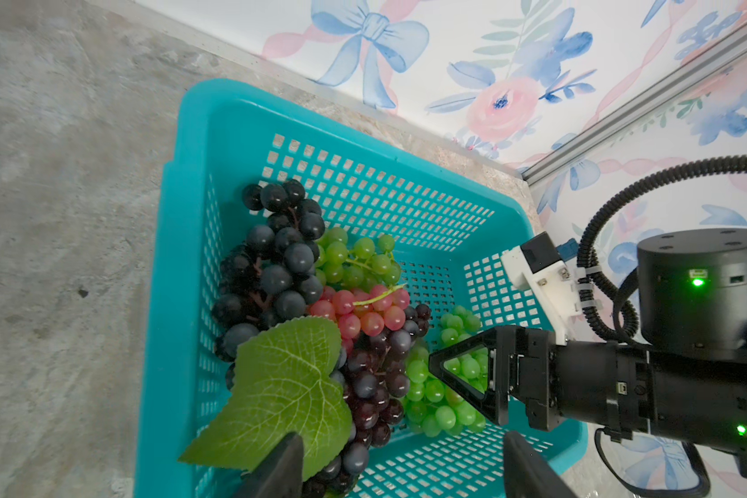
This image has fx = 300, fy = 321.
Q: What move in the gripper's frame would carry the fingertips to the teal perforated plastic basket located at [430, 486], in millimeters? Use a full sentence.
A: Measured from the fingertips in the end effector's frame, the teal perforated plastic basket located at [430, 486] lies 18 millimeters to the right, 134 millimeters down and 64 millimeters forward.
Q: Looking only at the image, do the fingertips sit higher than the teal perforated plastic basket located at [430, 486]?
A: Yep.
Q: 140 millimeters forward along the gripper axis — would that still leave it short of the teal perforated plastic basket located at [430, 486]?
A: nope
